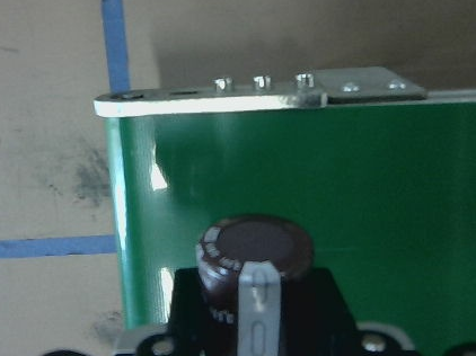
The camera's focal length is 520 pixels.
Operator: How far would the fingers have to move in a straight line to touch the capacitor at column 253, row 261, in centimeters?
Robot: 2.8 cm
